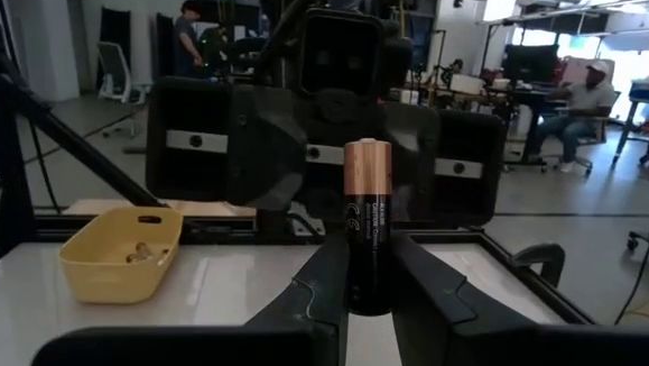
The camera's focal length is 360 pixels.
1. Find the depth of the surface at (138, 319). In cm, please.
39.9
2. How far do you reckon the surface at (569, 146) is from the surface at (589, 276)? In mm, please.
2747
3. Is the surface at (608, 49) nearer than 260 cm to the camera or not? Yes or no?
no
